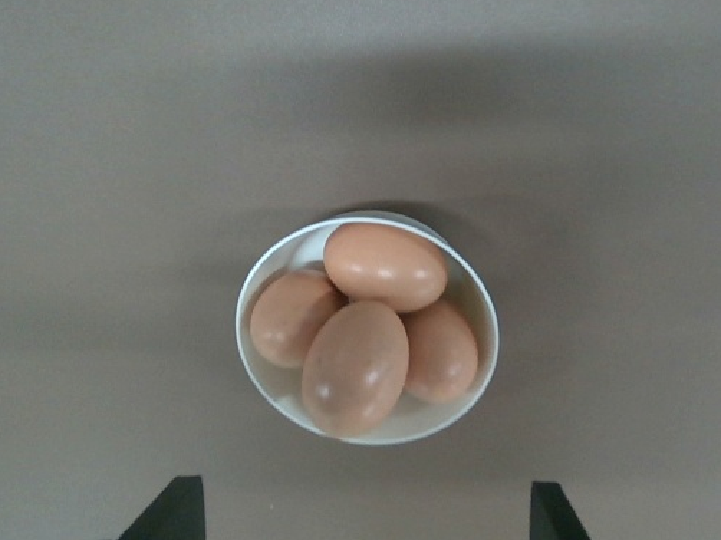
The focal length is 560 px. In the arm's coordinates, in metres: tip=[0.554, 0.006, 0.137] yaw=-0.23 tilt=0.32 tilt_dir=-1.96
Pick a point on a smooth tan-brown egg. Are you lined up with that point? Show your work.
Smooth tan-brown egg: pixel (441, 339)
Spot straight below the gripper: (391, 344)
Offset right in the image ≈ 0.022 m
Offset up in the image ≈ -0.003 m
Image right, in the arm's axes = (cos(yaw), sin(yaw)) = (cos(-0.23), sin(-0.23)) = (0.974, -0.228)
Image up, in the arm's axes = (-sin(yaw), cos(yaw)) = (0.228, 0.974)
Move = offset right · image right + offset up · image up = 0.022 · (0.974, -0.228) + (-0.003) · (0.228, 0.974) = (0.021, -0.008) m
Goal = tip + move = (0.554, 0.006) + (0.021, -0.008) = (0.575, -0.002) m
Distance to move = √(0.021² + (-0.008)²) = 0.022 m
Lined up (within 0.02 m)? 0.022 ≥ 0.02, so no
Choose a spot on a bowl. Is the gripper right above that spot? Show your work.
Bowl: pixel (412, 421)
Spot straight below the gripper: (391, 344)
Offset right in the image ≈ 0.009 m
Offset up in the image ≈ -0.051 m
Image right, in the arm's axes = (cos(yaw), sin(yaw)) = (cos(-0.23), sin(-0.23)) = (0.974, -0.228)
Image up, in the arm's axes = (-sin(yaw), cos(yaw)) = (0.228, 0.974)
Move = offset right · image right + offset up · image up = 0.009 · (0.974, -0.228) + (-0.051) · (0.228, 0.974) = (-0.003, -0.052) m
Goal = tip + move = (0.554, 0.006) + (-0.003, -0.052) = (0.551, -0.046) m
Distance to move = √((-0.003)² + (-0.052)²) = 0.052 m
Lined up (within 0.02 m)? 0.052 ≥ 0.02, so no
